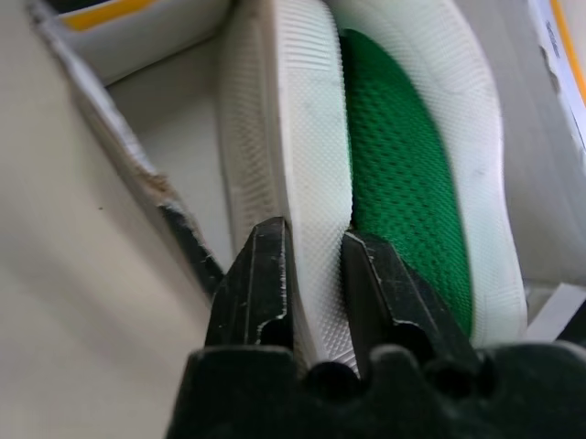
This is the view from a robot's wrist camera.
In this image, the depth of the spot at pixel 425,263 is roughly 96 millimeters.
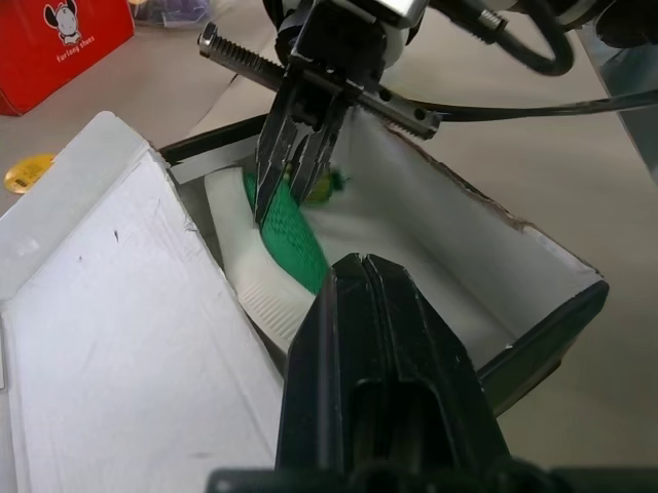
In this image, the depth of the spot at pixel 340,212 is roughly 209 millimeters.
